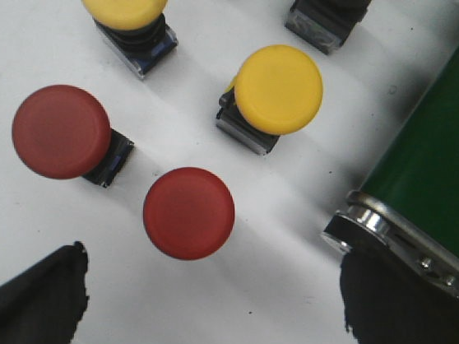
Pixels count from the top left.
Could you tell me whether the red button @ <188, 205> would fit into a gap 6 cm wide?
Yes.
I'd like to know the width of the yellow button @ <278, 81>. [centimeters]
Approx. 3.8 cm.
